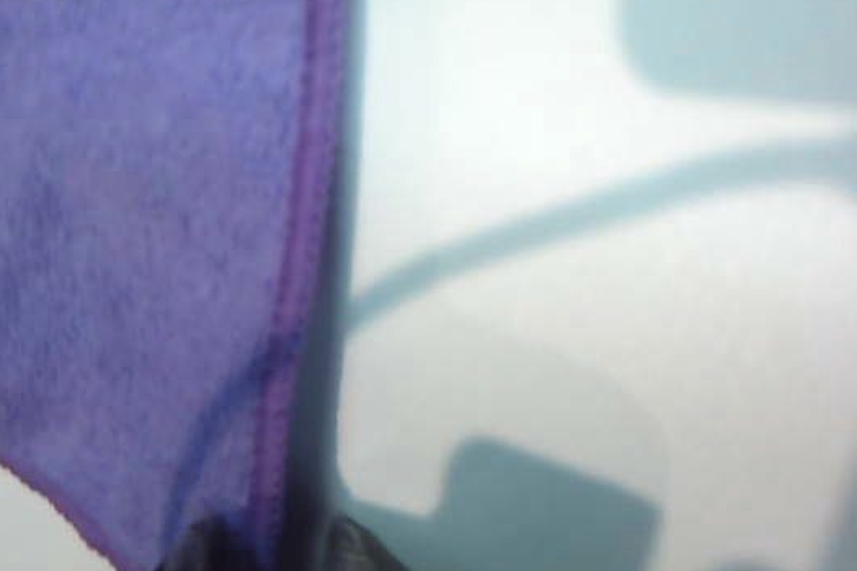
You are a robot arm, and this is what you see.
In the tool frame, the hem near 304,172 is offset from the fingertips by 0.1 inches right, 1.5 inches up and 0.9 inches forward.
